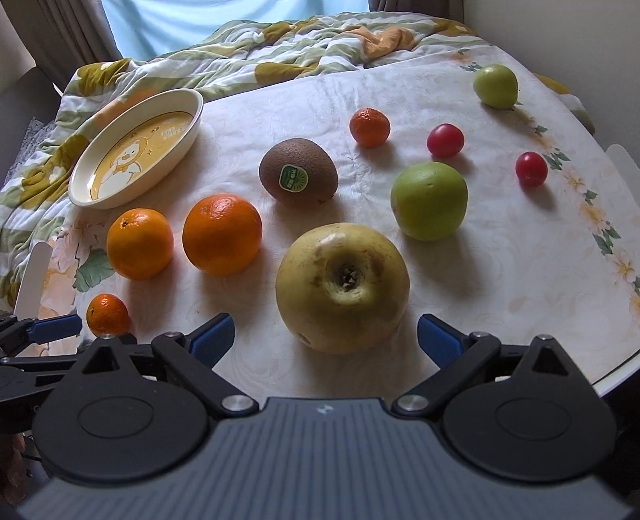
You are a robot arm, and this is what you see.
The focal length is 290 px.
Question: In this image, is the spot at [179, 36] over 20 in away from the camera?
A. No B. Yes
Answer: B. Yes

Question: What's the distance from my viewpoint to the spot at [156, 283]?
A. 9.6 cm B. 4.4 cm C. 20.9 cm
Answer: C. 20.9 cm

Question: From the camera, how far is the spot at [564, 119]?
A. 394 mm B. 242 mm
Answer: B. 242 mm

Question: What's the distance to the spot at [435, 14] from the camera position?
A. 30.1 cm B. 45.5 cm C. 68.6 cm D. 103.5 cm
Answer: D. 103.5 cm

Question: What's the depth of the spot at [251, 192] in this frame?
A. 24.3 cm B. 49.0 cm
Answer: A. 24.3 cm

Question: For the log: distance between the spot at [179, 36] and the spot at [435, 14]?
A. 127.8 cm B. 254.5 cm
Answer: A. 127.8 cm

